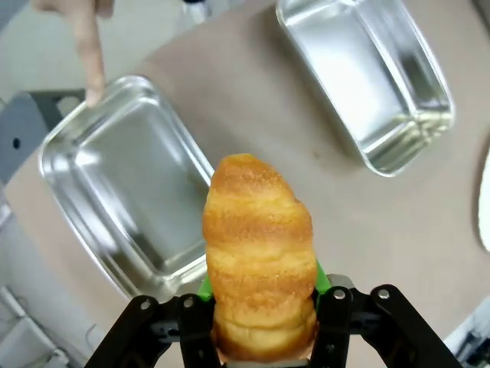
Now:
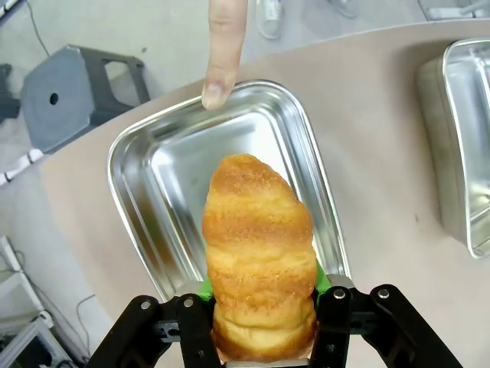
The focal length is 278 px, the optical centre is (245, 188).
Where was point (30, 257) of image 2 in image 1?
[32, 300]
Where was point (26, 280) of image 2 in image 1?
[33, 323]
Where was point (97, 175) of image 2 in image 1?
[44, 185]
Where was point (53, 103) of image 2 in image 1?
[16, 147]
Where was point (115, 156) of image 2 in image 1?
[45, 162]
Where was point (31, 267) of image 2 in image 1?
[36, 310]
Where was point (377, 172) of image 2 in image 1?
[260, 124]
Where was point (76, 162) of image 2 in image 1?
[28, 179]
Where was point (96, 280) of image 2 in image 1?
[62, 274]
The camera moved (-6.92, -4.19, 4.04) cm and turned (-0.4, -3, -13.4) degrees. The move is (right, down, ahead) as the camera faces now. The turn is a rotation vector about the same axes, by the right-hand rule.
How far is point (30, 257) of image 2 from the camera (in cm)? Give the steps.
In image 1: (32, 300)
Lens distortion: too large to triangulate
Estimated depth ≈ 118.3 cm
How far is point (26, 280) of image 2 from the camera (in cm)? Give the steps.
In image 1: (33, 323)
Lens distortion: too large to triangulate
Estimated depth ≈ 118.6 cm
